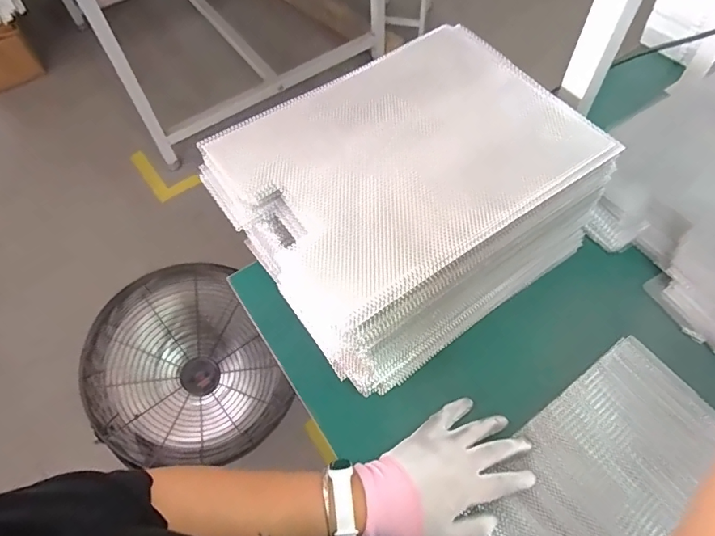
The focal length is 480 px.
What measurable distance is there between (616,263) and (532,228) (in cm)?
23.2

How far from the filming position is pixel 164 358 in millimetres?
986

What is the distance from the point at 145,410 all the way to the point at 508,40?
224.5 centimetres

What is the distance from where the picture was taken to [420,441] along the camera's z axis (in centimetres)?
48.6

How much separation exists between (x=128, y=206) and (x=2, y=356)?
720 mm

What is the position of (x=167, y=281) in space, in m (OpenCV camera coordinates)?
(-0.406, 0.029, 1.016)

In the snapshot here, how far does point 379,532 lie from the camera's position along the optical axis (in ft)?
1.431

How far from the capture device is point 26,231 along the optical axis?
1897mm

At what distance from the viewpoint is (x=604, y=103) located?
0.859m

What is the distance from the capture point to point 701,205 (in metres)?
0.584

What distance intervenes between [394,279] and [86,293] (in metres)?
1.878

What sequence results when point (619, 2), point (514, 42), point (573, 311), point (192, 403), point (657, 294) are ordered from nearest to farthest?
point (619, 2)
point (657, 294)
point (573, 311)
point (192, 403)
point (514, 42)

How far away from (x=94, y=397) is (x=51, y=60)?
1548 millimetres

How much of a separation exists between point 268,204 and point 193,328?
0.624 meters

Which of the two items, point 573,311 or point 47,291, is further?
point 47,291

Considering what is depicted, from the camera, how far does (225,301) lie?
1.028 m

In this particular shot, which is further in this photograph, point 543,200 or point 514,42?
point 514,42

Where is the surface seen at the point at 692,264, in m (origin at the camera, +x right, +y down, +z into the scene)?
(0.387, -0.004, 0.549)

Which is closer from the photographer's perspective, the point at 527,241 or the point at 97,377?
the point at 527,241

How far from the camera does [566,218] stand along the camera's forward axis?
53.4 cm

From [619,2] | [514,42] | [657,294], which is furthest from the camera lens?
[514,42]

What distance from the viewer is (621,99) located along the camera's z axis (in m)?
0.847

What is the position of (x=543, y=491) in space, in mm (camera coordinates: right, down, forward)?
(185, 223, 478)
